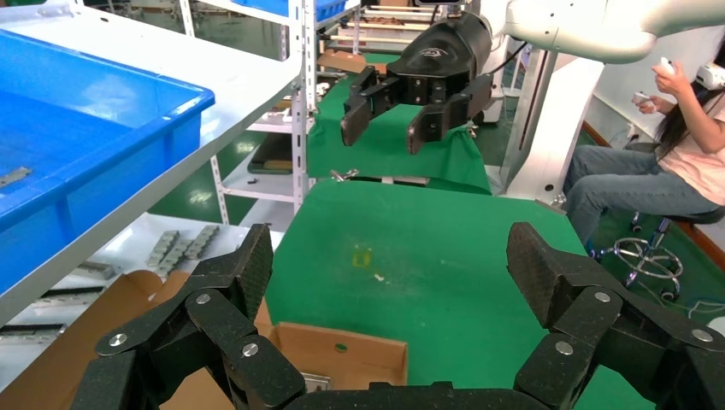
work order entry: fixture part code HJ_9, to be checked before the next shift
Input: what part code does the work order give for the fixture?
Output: HJ_9
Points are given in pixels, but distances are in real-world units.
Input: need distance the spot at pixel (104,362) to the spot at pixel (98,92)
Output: approximately 45.1 cm
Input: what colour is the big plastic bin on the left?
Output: the big plastic bin is blue.
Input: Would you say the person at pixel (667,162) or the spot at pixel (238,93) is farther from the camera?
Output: the person at pixel (667,162)
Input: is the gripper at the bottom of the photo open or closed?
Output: it's open
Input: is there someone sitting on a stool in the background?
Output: yes, someone is sitting on a stool on the right.
